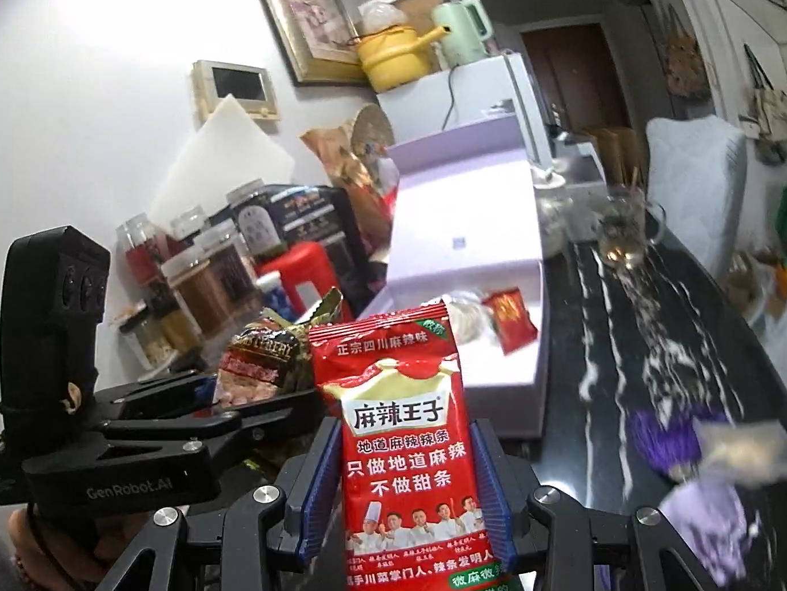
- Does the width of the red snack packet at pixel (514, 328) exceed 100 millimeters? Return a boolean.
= False
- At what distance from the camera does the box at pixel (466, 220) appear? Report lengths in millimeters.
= 472
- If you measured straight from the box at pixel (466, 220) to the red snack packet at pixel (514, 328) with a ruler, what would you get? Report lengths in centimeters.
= 19.1
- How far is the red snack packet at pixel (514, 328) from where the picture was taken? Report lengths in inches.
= 14.3
